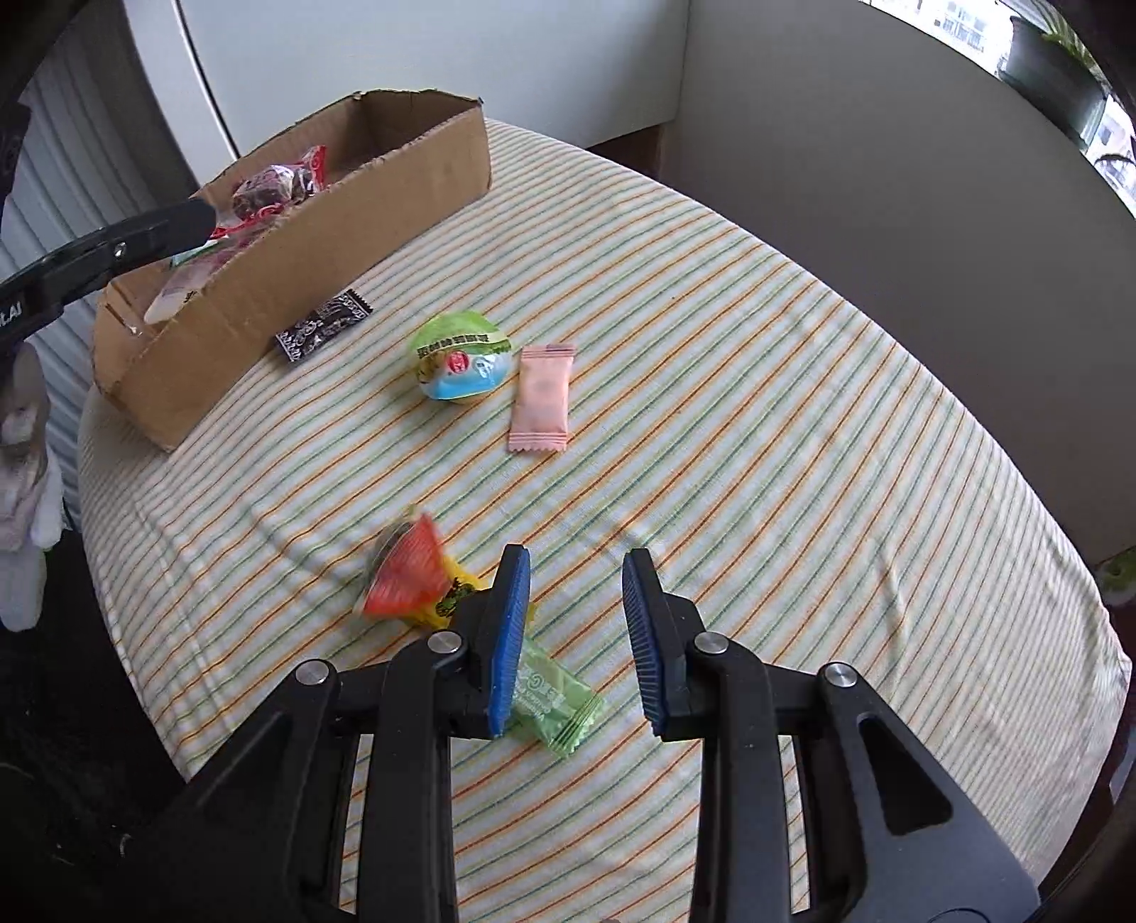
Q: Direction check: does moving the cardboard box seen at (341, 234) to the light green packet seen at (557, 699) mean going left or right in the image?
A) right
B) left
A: A)
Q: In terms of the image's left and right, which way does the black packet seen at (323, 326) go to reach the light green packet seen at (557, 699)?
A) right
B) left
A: A)
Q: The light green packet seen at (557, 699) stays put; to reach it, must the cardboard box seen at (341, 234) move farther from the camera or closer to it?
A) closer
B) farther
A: A)
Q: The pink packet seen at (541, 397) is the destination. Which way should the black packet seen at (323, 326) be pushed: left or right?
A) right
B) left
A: A)
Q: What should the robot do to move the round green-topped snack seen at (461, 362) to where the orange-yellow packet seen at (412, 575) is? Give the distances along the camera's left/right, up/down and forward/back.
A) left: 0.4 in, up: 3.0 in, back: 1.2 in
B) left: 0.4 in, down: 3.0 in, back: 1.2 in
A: B)
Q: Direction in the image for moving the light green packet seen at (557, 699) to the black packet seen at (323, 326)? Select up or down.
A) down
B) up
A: B)
